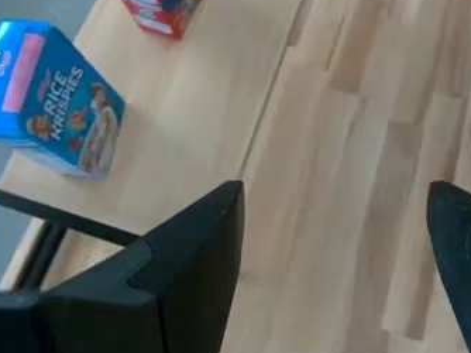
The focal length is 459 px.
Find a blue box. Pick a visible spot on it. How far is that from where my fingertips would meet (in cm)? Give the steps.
Where the fingertips would meet: at (342, 204), depth: about 11.0 cm
Blue box: at (43, 98), depth: about 29.5 cm
Forward = object depth - fingertip depth = 29.5 - 11.0 = 18.5 cm
Right of the fingertips: about -17.8 cm
Down from the fingertips: about -3.6 cm
Distance = sqrt(forward^2 + right^2 + down^2) = sqrt(18.5^2 + (-17.8)^2 + (-3.6)^2) = 25.9 cm
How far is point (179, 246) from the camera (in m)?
0.071
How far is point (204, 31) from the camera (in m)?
0.432
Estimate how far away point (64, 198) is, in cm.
37.8
